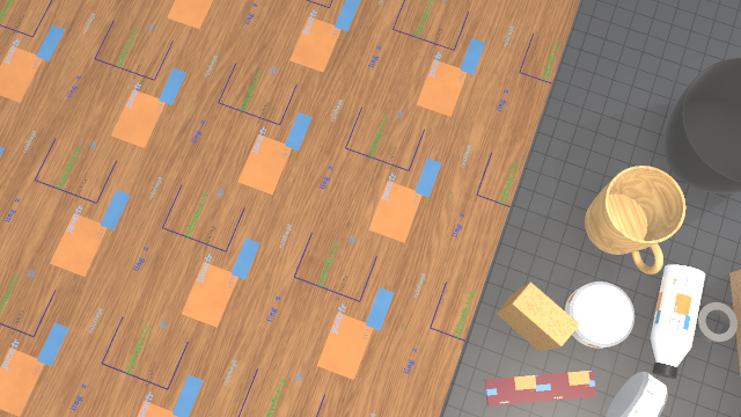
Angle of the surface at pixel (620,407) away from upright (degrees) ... 0
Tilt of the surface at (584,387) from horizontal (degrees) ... 0
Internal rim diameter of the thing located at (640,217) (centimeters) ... 9.2
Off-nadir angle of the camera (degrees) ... 13
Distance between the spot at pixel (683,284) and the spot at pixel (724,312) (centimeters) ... 7.7
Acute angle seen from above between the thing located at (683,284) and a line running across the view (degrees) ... 74
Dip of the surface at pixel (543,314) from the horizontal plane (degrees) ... 0
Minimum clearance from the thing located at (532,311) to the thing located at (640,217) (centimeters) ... 12.2
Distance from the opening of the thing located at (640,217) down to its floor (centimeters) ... 10.7
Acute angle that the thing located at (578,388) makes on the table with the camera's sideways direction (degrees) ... 5
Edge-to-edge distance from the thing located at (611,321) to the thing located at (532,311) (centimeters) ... 1.6
